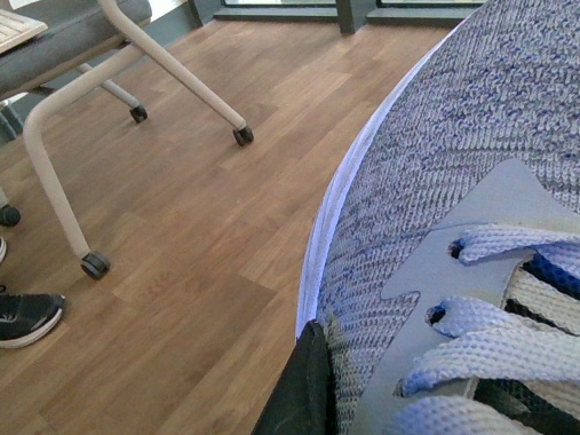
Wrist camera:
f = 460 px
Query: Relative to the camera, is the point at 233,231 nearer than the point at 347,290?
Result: No
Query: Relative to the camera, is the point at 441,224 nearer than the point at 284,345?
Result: Yes
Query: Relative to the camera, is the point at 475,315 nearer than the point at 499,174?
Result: Yes
